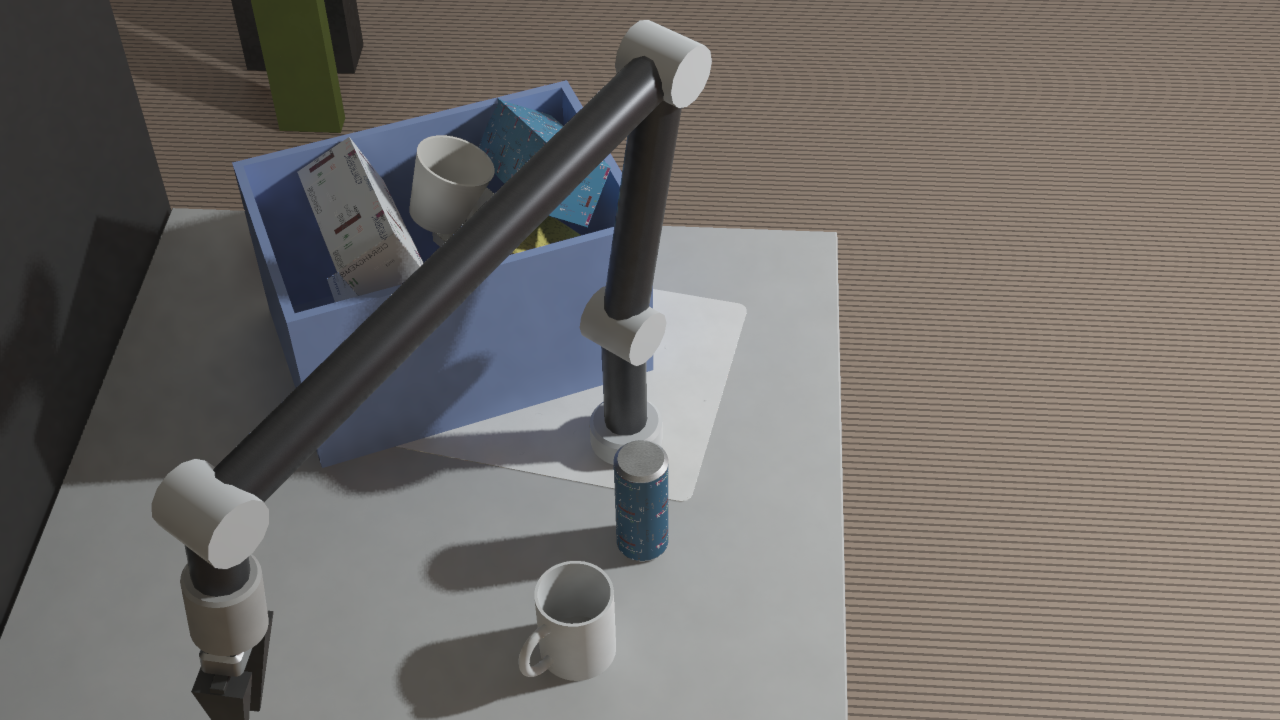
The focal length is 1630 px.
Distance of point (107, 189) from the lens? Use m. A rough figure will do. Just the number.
1.8
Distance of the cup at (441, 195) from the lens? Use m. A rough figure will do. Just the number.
1.7
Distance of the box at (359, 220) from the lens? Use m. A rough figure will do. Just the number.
1.6
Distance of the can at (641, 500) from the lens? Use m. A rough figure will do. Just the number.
1.6
